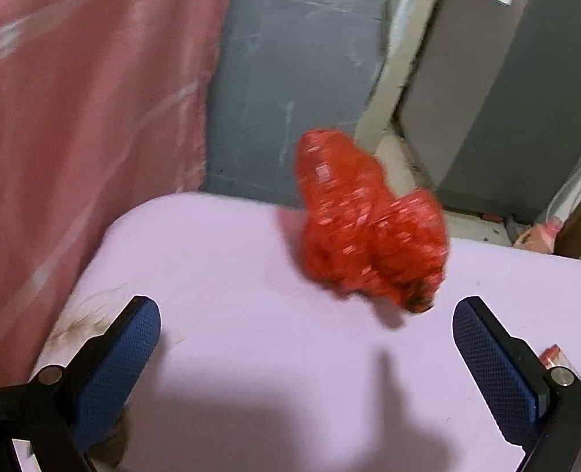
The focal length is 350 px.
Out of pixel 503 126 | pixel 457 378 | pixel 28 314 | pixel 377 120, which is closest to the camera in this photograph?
pixel 28 314

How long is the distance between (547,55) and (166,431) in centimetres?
102.2

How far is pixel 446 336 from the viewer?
177mm

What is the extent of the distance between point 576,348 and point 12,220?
1.062 feet

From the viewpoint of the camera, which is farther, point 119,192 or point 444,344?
point 119,192

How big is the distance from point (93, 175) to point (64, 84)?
0.195ft

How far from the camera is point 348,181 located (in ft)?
0.54

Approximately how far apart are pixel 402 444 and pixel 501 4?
3.230 ft

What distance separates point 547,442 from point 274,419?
11.0cm

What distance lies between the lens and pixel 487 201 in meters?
1.01

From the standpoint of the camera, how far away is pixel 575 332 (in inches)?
7.50

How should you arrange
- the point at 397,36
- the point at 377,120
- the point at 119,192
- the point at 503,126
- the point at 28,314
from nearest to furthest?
the point at 28,314 → the point at 119,192 → the point at 397,36 → the point at 377,120 → the point at 503,126

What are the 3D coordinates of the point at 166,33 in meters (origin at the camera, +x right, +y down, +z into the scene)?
(-0.081, -0.127, 0.188)

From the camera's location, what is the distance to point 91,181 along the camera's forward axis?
0.513ft

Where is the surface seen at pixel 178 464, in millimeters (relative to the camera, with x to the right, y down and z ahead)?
(-44, 90, 111)

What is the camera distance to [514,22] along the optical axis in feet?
2.00

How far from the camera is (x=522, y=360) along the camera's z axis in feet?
0.23

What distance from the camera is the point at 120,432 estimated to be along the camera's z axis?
113 millimetres

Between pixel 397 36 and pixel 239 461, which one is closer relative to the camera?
pixel 239 461

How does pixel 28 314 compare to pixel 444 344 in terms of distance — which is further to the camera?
pixel 444 344

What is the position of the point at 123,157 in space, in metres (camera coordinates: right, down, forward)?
(-0.100, -0.045, 0.190)

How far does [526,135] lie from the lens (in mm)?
813

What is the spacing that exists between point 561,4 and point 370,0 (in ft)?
2.16
